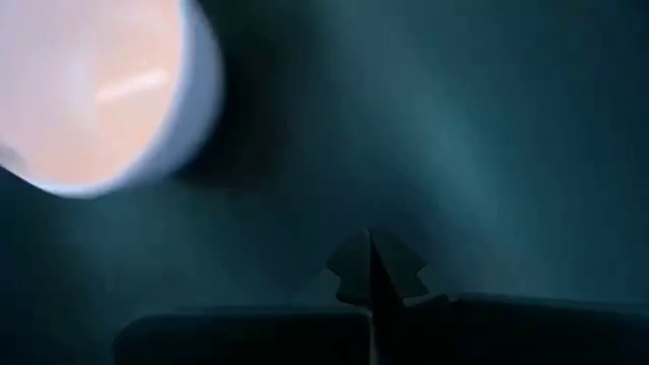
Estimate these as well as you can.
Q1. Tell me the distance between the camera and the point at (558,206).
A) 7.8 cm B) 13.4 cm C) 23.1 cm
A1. C)

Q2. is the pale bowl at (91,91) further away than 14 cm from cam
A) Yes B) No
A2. A)

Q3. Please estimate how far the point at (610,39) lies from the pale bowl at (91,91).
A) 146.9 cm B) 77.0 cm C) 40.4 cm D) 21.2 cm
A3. C)

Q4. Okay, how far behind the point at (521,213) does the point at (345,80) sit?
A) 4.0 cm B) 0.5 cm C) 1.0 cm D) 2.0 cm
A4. A)

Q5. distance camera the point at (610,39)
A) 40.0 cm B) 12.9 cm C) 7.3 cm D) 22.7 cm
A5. D)

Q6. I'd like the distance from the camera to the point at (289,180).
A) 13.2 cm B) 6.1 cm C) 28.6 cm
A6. C)

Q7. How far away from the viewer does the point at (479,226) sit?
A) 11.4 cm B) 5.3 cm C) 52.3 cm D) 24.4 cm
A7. D)

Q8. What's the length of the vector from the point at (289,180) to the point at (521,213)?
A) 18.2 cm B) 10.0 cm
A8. A)

